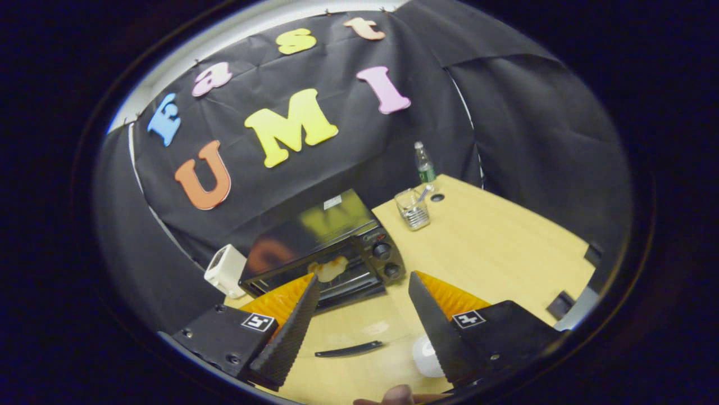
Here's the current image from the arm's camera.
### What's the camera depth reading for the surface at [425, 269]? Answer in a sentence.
The depth is 15 in.

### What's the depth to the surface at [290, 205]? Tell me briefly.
32 in.

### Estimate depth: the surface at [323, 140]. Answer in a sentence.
I'd estimate 30 in.

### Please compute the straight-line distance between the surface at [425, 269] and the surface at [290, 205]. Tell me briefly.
About 26 in, straight-line.

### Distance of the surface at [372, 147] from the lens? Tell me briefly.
Depth: 31 in.

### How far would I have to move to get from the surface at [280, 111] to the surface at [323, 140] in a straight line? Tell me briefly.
Approximately 11 in.

